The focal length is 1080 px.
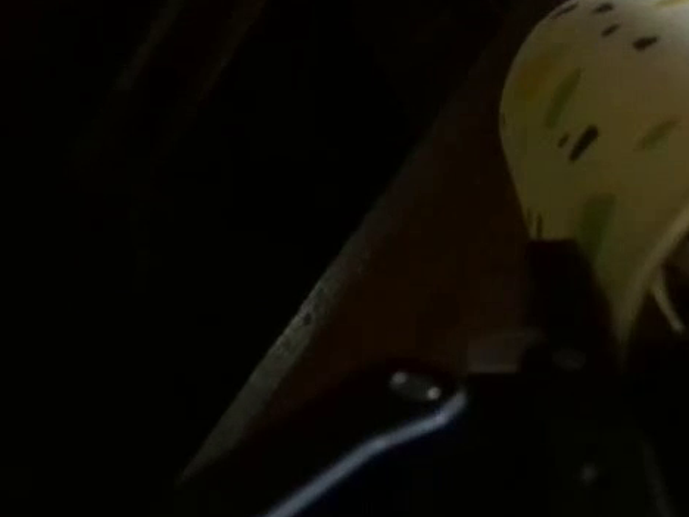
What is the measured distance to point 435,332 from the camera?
0.269 m

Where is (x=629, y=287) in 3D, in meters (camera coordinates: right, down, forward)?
(0.039, 0.004, 0.146)

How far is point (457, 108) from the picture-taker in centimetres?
24.0

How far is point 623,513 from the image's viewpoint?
0.094m

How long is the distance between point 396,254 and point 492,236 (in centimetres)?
2.4

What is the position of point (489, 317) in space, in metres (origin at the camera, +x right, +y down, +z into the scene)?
(0.036, 0.014, 0.269)

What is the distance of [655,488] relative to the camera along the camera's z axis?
0.098 metres

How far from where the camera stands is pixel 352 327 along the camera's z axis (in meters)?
0.263

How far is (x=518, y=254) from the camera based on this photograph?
0.261m

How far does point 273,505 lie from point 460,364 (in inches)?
6.95

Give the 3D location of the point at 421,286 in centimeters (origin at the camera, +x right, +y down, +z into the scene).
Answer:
(1.9, 0.7, 26.0)

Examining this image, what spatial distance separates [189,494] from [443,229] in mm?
154

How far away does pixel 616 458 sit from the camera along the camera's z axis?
0.102m

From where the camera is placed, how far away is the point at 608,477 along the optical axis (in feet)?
0.325

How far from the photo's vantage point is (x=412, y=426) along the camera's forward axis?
116 mm
